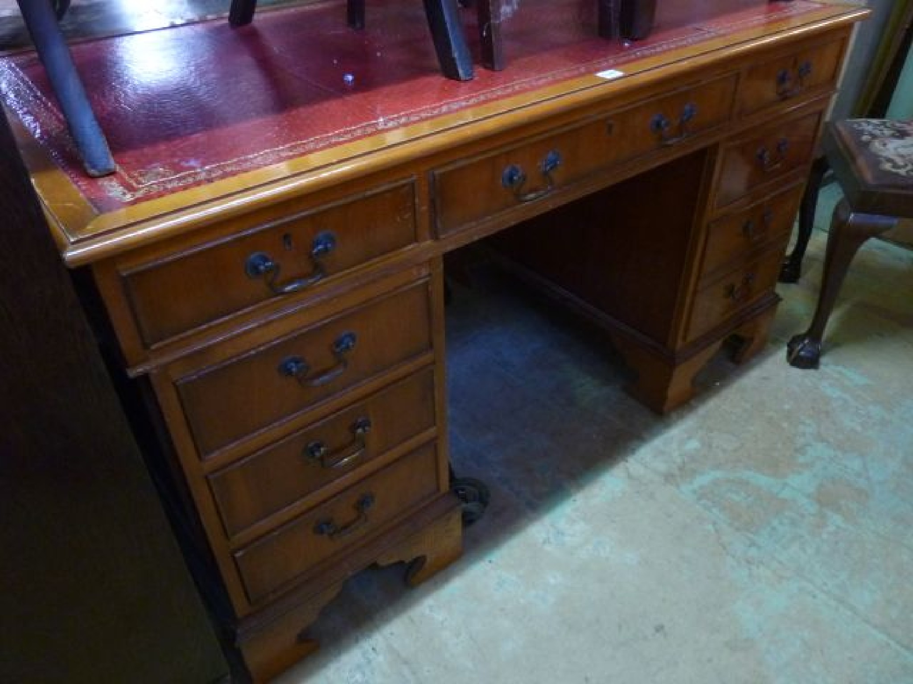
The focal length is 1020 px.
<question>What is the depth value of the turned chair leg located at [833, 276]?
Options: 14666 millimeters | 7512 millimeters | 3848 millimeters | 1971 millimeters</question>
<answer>1971 millimeters</answer>
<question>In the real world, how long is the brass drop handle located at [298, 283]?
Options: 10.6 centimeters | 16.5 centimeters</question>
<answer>10.6 centimeters</answer>
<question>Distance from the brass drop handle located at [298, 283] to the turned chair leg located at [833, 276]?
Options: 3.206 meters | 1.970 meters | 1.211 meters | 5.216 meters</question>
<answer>1.211 meters</answer>
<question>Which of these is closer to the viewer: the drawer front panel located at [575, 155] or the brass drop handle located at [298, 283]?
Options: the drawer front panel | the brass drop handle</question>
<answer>the brass drop handle</answer>
